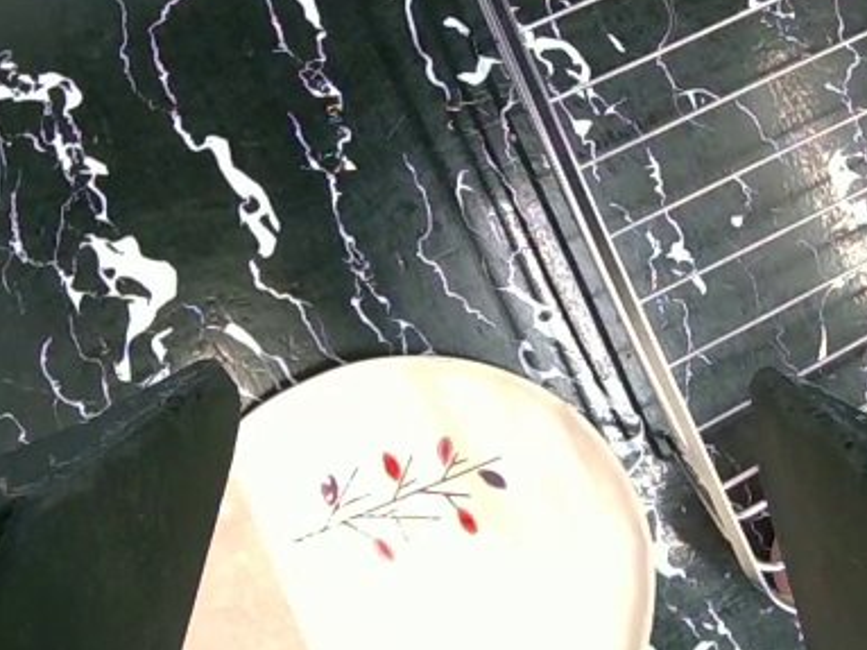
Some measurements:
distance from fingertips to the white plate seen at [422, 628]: 25.8 cm
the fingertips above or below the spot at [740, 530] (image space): Above
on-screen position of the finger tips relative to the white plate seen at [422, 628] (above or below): Above
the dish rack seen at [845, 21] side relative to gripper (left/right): Right
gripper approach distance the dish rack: 26.5 cm
